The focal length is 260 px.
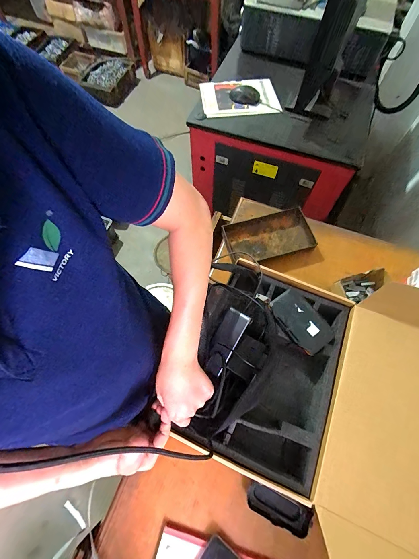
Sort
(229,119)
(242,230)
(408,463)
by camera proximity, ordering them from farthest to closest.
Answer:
(229,119), (242,230), (408,463)

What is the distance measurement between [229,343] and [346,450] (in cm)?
26.6

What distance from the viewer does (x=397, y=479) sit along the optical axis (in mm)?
417

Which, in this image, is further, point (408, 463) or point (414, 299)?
point (414, 299)

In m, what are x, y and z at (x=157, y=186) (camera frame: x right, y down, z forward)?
(-0.056, -0.100, 0.282)

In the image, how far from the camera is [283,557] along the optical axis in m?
0.435

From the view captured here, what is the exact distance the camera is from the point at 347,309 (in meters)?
0.544

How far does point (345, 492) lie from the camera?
410 millimetres

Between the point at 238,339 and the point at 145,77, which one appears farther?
the point at 145,77

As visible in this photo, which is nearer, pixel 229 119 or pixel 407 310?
pixel 407 310

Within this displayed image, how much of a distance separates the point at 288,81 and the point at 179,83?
1569mm

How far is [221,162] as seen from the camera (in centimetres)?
101.1

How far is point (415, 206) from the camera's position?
137.4cm

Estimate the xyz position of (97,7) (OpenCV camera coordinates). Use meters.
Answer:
(-0.822, -1.993, 1.923)

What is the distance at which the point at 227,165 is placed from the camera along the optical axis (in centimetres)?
101.1

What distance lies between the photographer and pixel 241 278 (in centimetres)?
56.3

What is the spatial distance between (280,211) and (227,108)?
0.498m

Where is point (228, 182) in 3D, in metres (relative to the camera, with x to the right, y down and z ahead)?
(0.079, -0.402, 1.087)

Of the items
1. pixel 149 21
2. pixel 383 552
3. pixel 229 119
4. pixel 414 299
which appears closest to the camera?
pixel 383 552

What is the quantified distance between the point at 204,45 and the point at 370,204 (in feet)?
5.457

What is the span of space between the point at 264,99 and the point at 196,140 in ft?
0.930

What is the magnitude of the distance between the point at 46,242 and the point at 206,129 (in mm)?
854

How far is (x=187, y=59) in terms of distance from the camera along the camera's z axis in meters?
2.075
